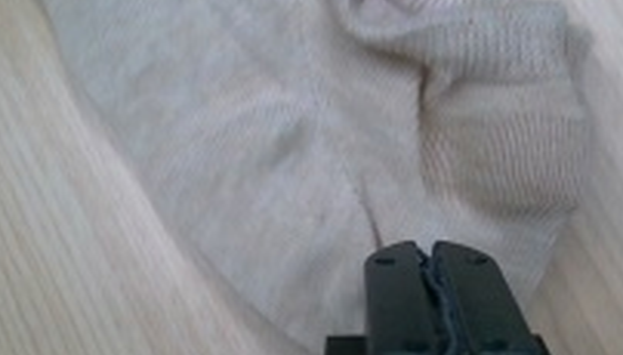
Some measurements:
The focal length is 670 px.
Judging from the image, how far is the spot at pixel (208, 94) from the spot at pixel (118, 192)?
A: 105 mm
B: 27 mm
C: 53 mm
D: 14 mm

B: 27 mm

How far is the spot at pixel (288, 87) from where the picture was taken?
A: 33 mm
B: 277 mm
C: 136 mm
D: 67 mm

C: 136 mm

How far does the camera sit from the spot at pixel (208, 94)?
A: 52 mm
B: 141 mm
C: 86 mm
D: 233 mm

B: 141 mm

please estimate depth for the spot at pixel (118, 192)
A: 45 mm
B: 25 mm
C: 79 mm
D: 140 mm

D: 140 mm

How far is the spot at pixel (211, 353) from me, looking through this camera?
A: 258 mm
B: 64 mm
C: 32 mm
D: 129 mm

D: 129 mm

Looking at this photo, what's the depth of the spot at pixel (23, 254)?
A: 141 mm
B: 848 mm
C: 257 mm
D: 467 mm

A: 141 mm

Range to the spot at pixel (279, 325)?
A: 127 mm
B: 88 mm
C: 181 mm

A: 127 mm

